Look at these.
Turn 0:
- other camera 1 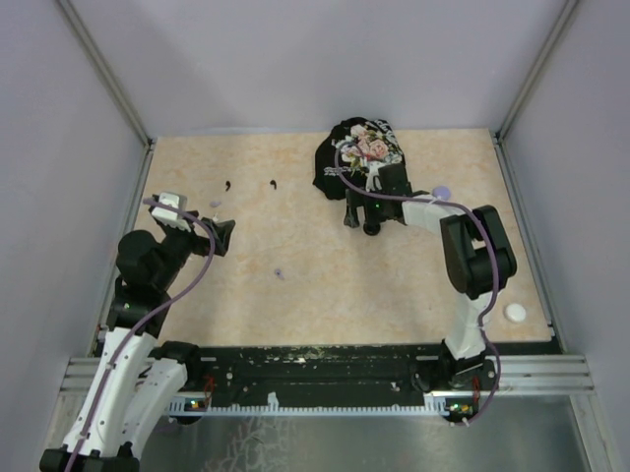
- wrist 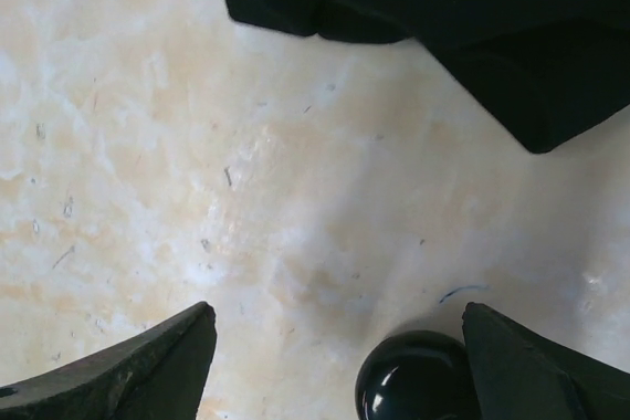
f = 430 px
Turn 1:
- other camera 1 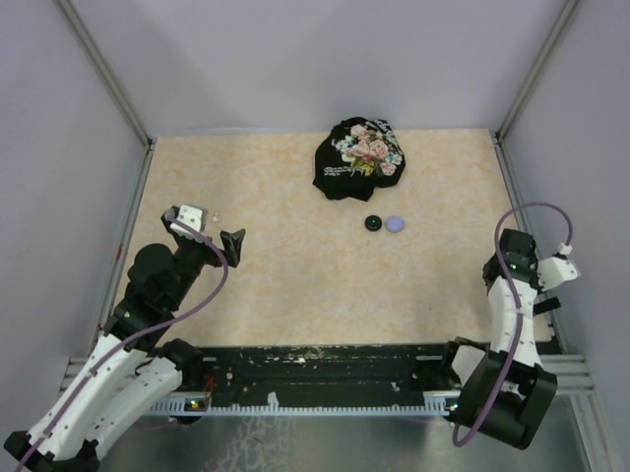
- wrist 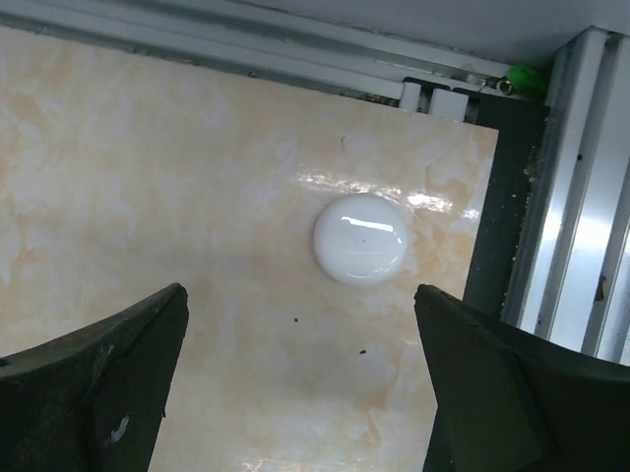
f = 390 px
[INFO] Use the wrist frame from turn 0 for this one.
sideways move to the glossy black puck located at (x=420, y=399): Right: 26 millimeters.
